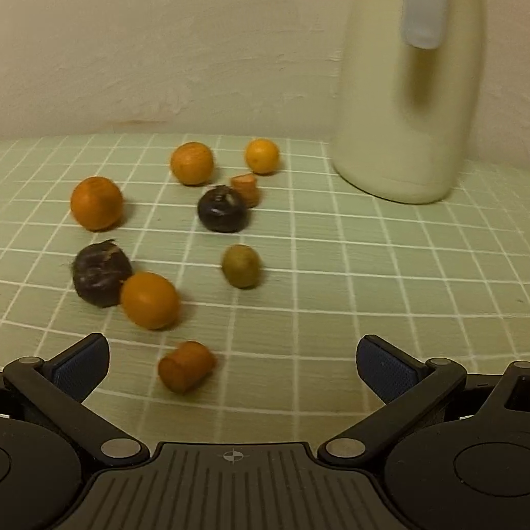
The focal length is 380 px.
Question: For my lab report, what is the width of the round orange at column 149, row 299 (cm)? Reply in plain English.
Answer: The width across the round orange at column 149, row 299 works out to 3.4 cm.

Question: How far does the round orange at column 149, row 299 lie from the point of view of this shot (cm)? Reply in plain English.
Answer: Along the camera's viewing axis, the round orange at column 149, row 299 is 20.1 cm out.

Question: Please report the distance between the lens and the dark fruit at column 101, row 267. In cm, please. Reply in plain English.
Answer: The depth of the dark fruit at column 101, row 267 is 21.9 cm.

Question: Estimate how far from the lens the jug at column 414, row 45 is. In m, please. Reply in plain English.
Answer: The jug at column 414, row 45 has a depth from the camera of 0.192 m.

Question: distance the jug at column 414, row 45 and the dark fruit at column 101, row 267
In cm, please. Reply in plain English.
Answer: The jug at column 414, row 45 and the dark fruit at column 101, row 267 sit about 23.5 cm from each other.

